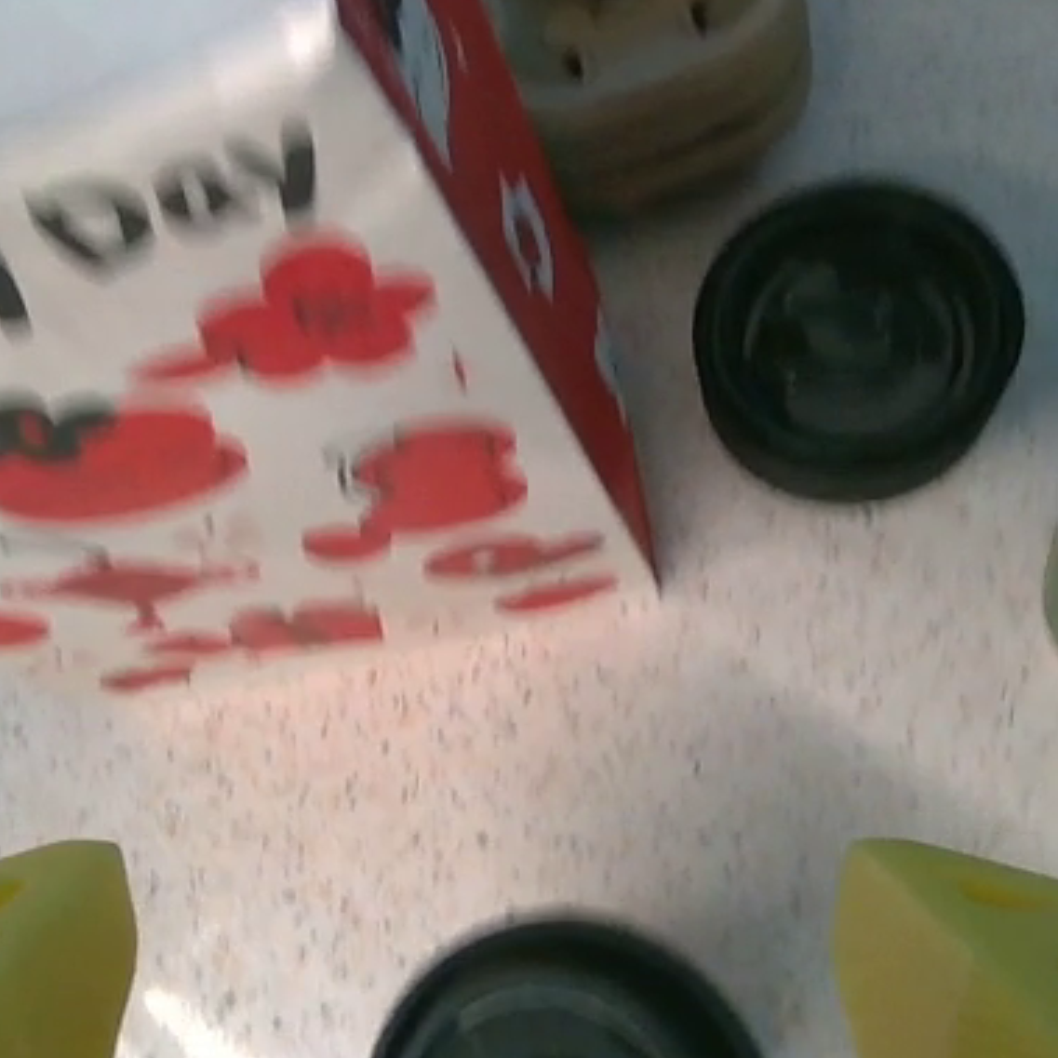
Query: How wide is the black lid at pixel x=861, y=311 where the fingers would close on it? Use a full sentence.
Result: From the image, the width of the black lid at pixel x=861, y=311 is estimated at 3.5 inches.
